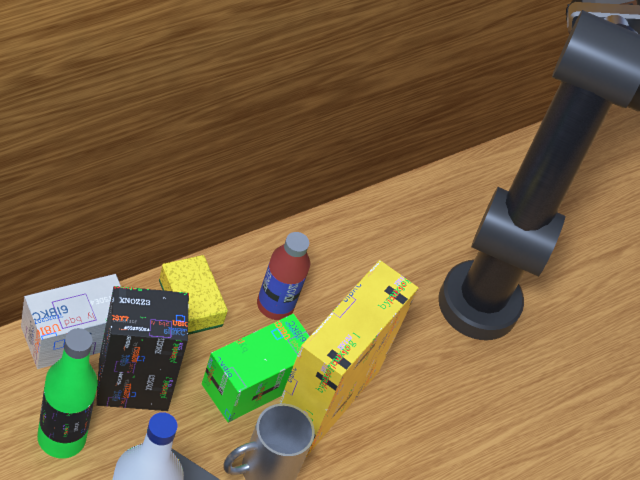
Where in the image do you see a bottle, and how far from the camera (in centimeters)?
(284, 277), 206.4 centimeters

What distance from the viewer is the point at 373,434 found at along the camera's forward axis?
207.6 centimetres

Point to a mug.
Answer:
[279,435]

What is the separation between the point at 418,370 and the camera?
2.147m

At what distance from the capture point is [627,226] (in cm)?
236.7

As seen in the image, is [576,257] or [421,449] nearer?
[421,449]

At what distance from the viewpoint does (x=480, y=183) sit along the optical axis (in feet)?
7.726

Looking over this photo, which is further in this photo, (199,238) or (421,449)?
(199,238)

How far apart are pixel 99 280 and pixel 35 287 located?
0.726m

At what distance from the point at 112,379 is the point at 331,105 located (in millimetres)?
953

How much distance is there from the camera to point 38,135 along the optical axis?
2374 millimetres

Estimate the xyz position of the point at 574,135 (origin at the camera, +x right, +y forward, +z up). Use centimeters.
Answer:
(30.7, 194.7, 12.6)

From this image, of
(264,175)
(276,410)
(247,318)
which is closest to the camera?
(276,410)

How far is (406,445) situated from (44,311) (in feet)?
1.615

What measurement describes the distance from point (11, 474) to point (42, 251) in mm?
761

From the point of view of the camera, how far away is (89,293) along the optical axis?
2.020 metres

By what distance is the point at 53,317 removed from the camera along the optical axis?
198.9 centimetres

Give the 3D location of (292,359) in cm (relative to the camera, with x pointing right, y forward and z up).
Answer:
(-3.4, 202.0, -15.0)

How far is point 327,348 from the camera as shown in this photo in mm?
1888
